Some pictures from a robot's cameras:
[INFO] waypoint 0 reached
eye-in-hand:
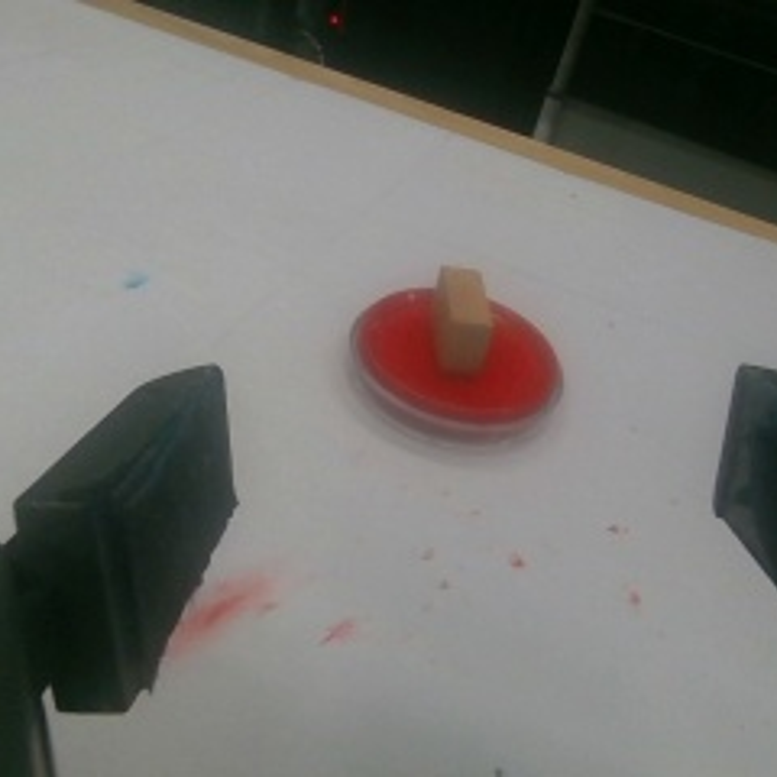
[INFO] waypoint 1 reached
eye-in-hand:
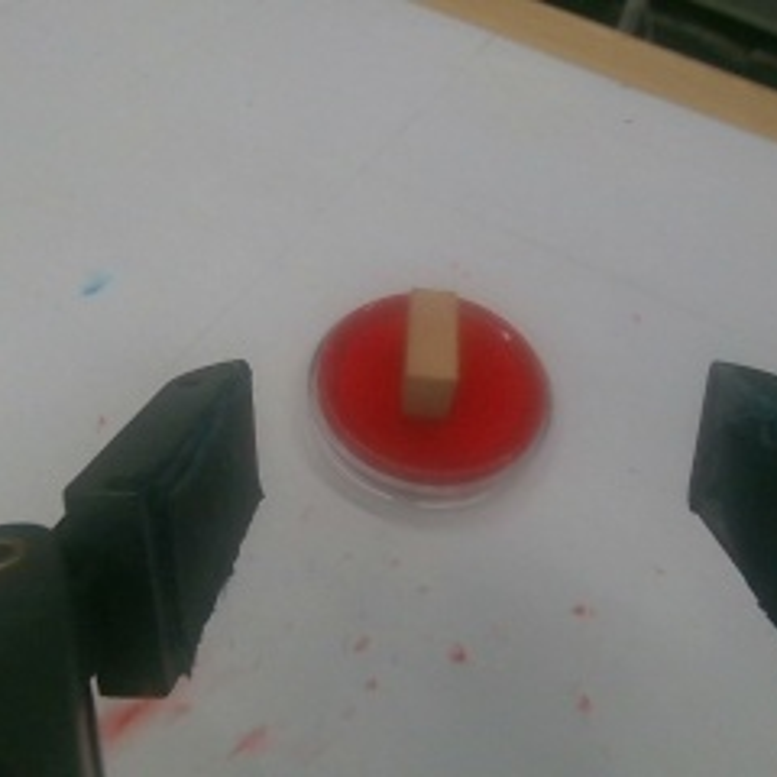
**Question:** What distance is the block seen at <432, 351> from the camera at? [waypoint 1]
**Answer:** About 20.8 cm.

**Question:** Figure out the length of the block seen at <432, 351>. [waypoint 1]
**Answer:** close to 4.0 cm

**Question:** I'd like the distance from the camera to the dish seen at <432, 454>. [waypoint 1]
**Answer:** 21.3 cm or so.

